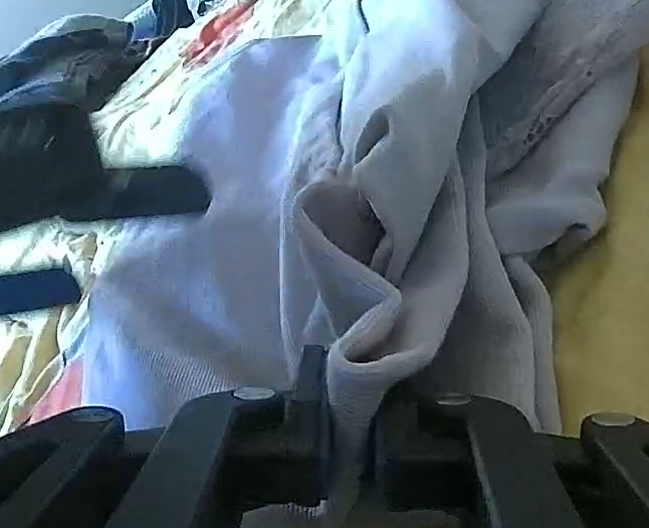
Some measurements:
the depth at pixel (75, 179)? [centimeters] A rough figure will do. It's roughly 15 centimeters from the lens.
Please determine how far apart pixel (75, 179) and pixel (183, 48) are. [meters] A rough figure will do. approx 0.60 meters
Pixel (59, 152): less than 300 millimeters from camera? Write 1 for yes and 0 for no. 1
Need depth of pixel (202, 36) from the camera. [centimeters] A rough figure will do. About 66 centimeters.
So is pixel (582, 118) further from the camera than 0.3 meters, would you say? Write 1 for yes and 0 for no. 0
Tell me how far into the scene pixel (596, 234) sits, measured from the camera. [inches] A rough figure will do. Somewhere near 6 inches.
